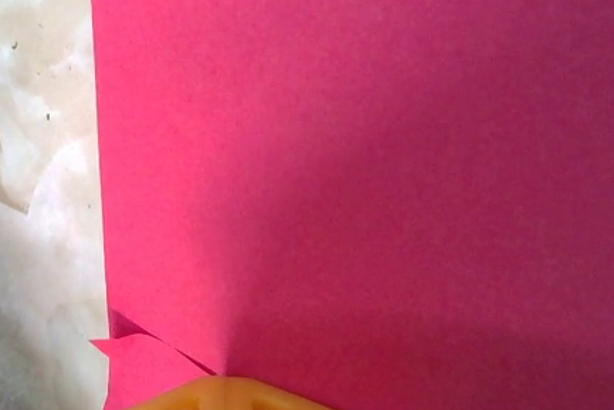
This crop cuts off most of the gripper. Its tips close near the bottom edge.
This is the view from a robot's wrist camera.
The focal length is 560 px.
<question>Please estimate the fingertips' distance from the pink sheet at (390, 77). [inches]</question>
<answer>The pink sheet at (390, 77) is located 2.4 inches from the end effector's fingertips.</answer>
